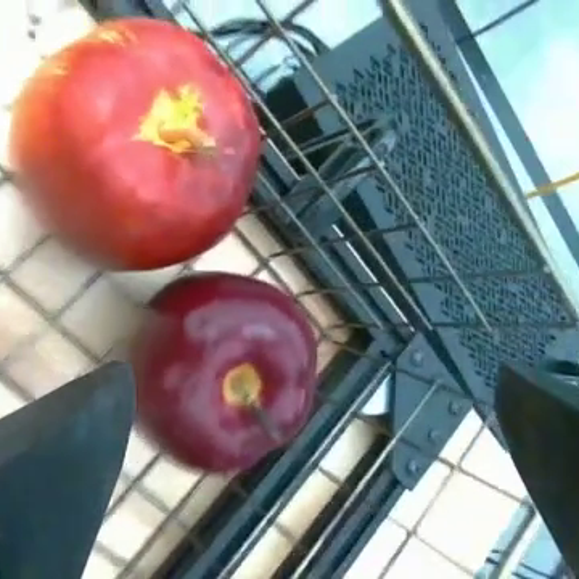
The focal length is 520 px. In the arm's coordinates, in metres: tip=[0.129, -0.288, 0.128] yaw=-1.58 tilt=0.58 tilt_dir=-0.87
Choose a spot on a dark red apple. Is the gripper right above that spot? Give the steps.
Dark red apple: pixel (225, 346)
Going straight down, the gripper lands at: (228, 354)
Gap right in the picture ≈ 0.000 m
Gap up in the picture ≈ 0.002 m
Picture right, in the arm's axes = (cos(yaw), sin(yaw)) = (cos(-1.58), sin(-1.58)) = (-0.009, -1.000)
Picture up, in the arm's axes = (-sin(yaw), cos(yaw)) = (1.000, -0.009)
Move = gap right × picture right + gap up × picture up = 0.000 × (-0.009, -1.000) + 0.002 × (1.000, -0.009) = (0.002, 0.000) m
New position = tip + move = (0.129, -0.288) + (0.002, 0.000) = (0.131, -0.288) m
Length of the move = √(0.002² + 0.000²) = 0.002 m
Lined up (within 0.02 m)? 0.002 < 0.02, so yes
